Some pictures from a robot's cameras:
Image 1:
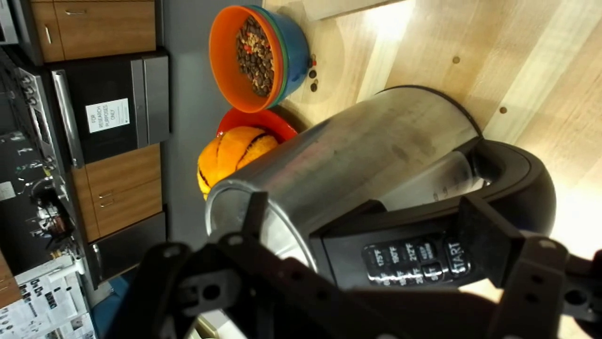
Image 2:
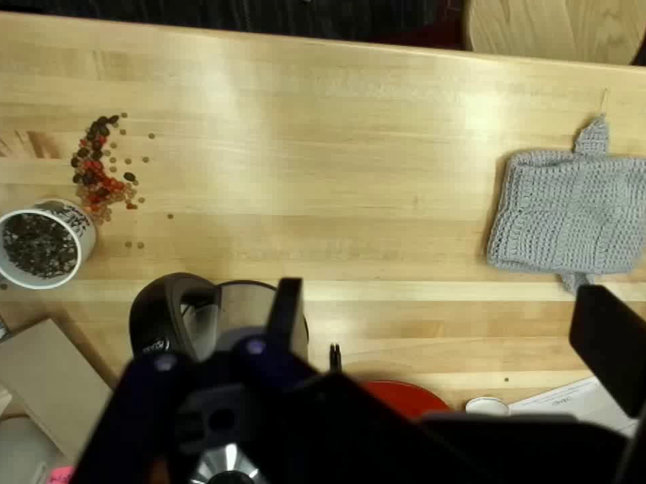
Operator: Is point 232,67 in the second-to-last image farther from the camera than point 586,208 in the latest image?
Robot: no
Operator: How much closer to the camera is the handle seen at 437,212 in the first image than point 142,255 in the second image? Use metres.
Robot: 0.38 metres
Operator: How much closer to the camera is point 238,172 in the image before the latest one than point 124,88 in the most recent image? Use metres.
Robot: 0.26 metres
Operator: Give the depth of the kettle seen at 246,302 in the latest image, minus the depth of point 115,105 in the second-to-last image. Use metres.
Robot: -2.35 metres
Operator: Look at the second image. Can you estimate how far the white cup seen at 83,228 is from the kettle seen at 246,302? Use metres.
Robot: 0.18 metres
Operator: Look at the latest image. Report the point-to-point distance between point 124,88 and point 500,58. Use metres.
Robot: 0.38 metres
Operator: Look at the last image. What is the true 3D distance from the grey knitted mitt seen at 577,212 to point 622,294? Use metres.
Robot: 0.17 metres
